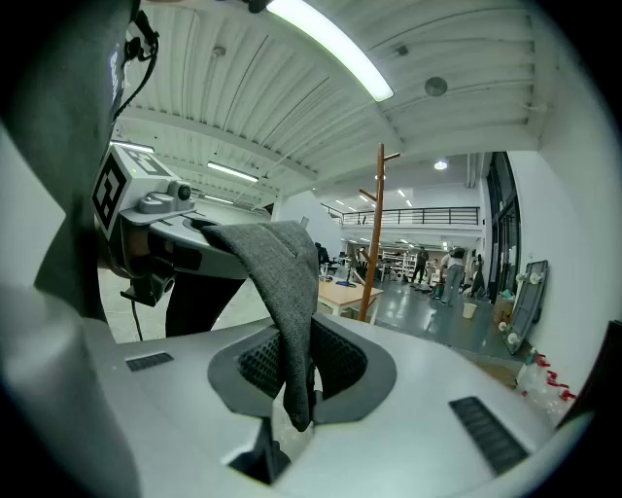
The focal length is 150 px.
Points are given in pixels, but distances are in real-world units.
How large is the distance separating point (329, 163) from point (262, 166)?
1598 mm

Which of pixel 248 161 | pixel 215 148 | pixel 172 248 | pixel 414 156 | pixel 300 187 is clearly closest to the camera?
pixel 172 248

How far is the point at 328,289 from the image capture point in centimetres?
159.0

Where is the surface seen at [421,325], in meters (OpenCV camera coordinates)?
(1.689, 1.180, 1.700)

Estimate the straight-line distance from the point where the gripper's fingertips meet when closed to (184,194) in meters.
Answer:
0.171

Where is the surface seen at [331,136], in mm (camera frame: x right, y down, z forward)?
(376, -1660, 1926)

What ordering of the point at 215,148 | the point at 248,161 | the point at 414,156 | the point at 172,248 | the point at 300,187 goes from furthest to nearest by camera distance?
1. the point at 300,187
2. the point at 248,161
3. the point at 215,148
4. the point at 414,156
5. the point at 172,248

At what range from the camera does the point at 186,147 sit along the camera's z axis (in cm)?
233.8

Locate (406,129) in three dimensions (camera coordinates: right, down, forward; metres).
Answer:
(1.288, -1.501, 1.392)

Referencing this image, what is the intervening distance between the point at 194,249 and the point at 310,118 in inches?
90.51

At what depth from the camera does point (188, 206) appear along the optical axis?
0.464 ft

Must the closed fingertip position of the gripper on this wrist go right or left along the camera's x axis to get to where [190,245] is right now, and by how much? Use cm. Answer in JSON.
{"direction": "left", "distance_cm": 8.2}

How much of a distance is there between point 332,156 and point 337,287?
7.402 feet

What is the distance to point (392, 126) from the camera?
1.406 meters

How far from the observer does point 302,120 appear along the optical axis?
1.665 metres

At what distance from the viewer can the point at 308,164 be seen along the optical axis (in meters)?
2.862

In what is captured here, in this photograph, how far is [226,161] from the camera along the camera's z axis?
9.967 ft

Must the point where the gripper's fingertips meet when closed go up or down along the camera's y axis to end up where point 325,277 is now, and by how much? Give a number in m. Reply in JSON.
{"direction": "down", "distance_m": 0.398}

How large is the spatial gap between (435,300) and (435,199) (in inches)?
179.23

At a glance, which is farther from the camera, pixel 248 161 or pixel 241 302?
pixel 248 161

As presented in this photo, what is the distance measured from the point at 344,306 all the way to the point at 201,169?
467.5 cm

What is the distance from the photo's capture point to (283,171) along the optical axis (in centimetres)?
326.9

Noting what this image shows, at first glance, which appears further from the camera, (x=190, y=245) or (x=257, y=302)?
(x=257, y=302)

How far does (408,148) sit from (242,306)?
358.9cm

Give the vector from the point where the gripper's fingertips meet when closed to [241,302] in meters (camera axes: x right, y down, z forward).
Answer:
(-1.224, 1.021, 2.419)

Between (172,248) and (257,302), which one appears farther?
(257,302)

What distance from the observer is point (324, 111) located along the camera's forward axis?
4.802 feet
